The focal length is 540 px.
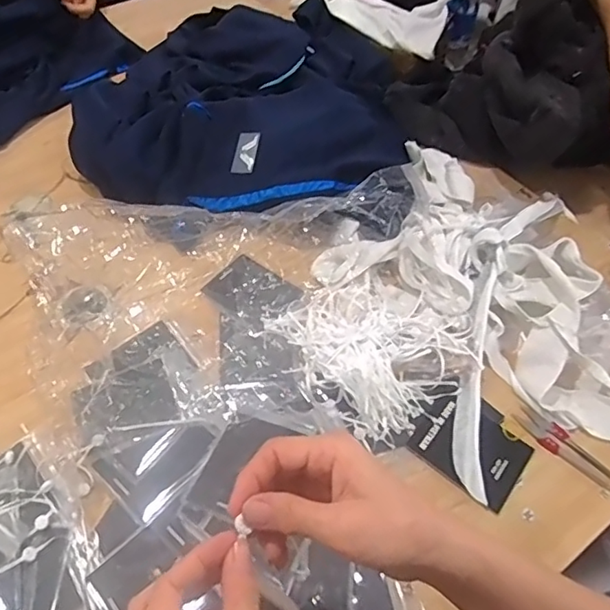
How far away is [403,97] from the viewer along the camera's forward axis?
80.7 centimetres

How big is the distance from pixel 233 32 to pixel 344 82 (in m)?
0.19

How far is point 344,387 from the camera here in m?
0.55

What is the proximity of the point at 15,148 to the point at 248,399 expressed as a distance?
21.36 inches

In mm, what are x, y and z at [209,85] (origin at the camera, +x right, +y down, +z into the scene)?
(-140, -322, 769)

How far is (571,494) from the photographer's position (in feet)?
1.74

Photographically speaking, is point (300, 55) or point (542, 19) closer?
point (542, 19)

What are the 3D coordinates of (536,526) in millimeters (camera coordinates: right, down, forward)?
(206, 197, 514)

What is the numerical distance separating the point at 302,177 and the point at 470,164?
0.27m

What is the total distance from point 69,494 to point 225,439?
15.0 centimetres

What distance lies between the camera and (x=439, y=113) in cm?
80.6

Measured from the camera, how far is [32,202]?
72.0cm

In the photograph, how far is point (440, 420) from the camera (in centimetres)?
56.1

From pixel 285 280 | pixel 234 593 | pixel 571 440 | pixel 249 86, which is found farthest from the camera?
pixel 249 86

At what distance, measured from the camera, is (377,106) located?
0.83m

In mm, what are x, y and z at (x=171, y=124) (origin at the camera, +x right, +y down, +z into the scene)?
(-174, -235, 684)

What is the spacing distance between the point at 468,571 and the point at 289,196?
463 mm

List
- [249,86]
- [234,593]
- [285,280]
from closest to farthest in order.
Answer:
[234,593], [285,280], [249,86]

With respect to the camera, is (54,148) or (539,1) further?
(54,148)

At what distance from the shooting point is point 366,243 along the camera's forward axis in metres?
0.66

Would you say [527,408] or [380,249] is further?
[380,249]

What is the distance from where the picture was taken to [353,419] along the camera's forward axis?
549mm

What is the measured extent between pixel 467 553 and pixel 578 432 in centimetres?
31.0
